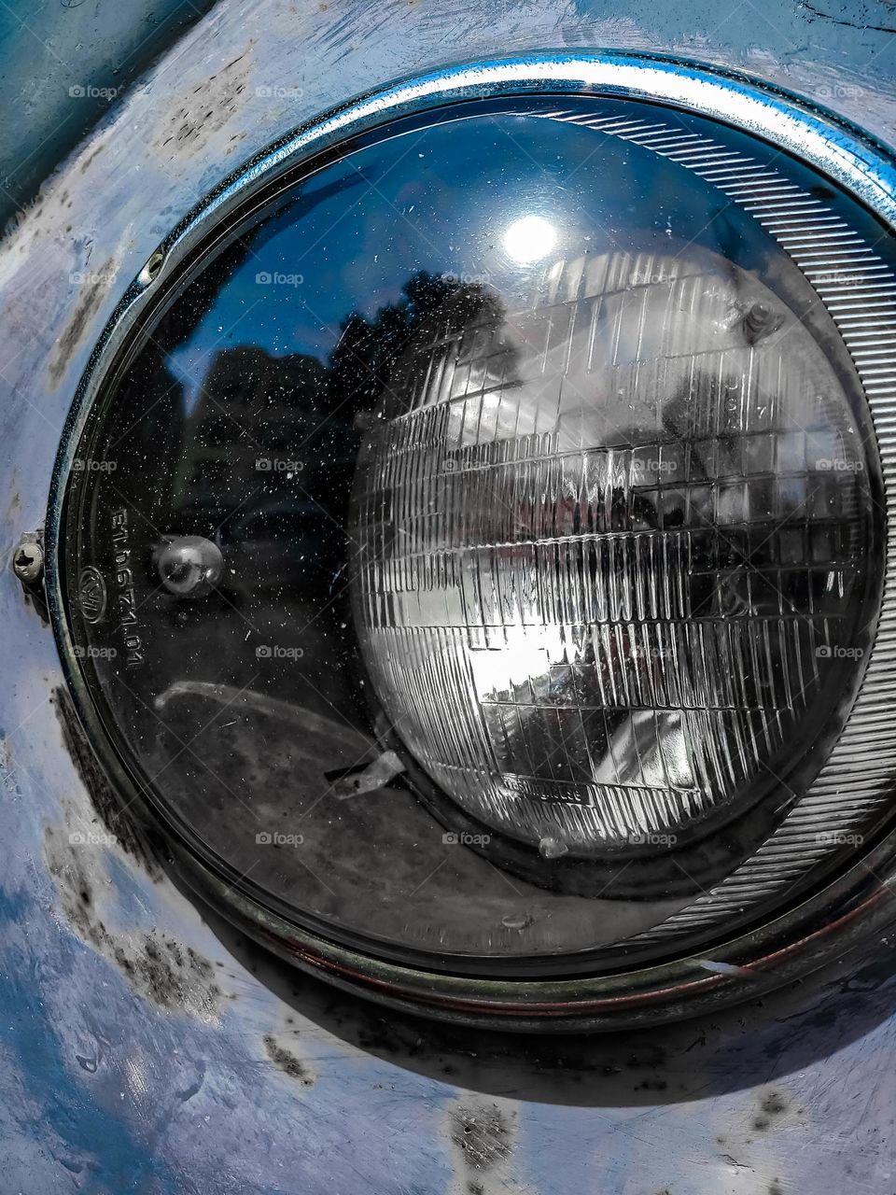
The real width of the ribbed glass lens at (606,545) is roughly 0.14 m.
In camera coordinates, the ribbed glass lens at (606,545) has a depth of 0.34 m.
